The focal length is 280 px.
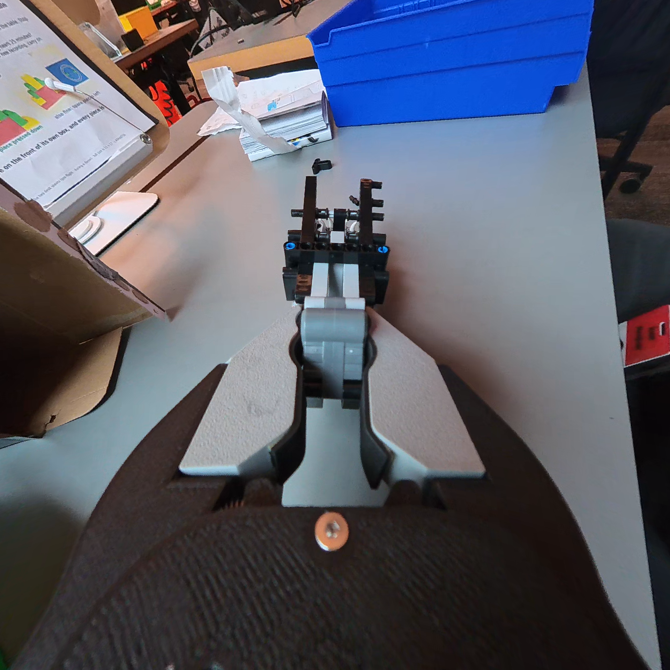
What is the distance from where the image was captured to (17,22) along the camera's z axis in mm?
295

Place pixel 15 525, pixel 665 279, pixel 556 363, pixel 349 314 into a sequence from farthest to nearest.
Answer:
pixel 665 279 → pixel 15 525 → pixel 556 363 → pixel 349 314

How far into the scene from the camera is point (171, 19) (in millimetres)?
3678

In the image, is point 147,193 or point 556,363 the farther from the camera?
point 147,193

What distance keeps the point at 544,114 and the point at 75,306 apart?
1.685 feet

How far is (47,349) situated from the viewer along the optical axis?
26.8 centimetres

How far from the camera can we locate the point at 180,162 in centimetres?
49.4

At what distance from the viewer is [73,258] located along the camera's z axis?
0.677 ft

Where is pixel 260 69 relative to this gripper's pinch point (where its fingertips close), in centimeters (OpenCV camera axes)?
(-15.7, -54.6, 44.2)

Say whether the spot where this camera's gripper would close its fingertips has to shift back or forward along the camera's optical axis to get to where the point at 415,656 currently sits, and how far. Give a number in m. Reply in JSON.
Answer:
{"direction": "back", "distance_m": 0.115}

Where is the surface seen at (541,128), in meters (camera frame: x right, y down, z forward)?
(0.221, -0.220, 0.300)

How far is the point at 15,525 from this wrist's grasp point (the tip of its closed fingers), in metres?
0.26

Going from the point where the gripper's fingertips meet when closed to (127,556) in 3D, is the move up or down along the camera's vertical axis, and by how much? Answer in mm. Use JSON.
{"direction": "down", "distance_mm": 54}

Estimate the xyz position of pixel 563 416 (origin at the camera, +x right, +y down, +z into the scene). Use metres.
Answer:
(0.121, 0.043, 0.149)

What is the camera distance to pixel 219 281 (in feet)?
0.92

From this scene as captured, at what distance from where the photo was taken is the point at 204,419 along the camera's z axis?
7.5 cm

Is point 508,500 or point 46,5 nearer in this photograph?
point 508,500

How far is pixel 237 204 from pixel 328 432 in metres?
0.32

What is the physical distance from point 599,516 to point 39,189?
49.7 centimetres

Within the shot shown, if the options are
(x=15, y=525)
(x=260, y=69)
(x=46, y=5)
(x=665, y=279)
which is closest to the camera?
(x=15, y=525)

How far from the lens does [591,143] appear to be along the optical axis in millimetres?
268

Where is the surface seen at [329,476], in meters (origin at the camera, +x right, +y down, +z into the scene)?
(-0.003, 0.080, 0.159)

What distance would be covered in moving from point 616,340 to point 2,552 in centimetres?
39.8

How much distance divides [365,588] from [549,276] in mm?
227

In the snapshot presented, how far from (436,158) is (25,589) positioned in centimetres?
47.6

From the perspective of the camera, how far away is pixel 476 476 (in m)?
0.06
